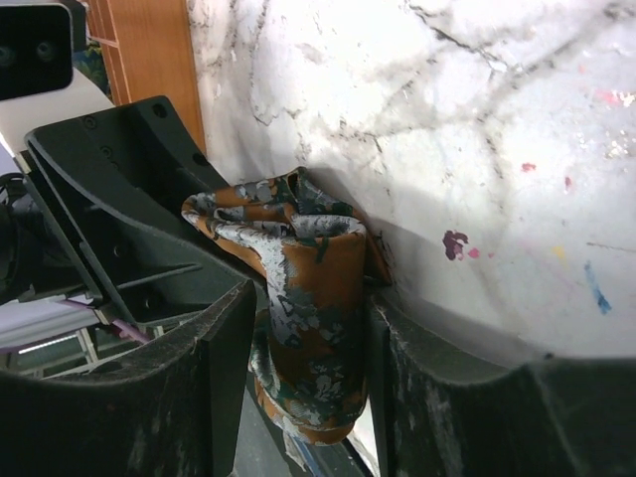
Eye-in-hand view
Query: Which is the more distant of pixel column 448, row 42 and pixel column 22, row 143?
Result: pixel column 22, row 143
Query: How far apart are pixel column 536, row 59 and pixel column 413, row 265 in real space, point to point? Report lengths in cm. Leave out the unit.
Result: 6.6
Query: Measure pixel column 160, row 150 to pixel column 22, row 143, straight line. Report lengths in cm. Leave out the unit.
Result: 5.8
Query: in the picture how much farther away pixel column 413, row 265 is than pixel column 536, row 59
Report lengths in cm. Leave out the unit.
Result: 4.9
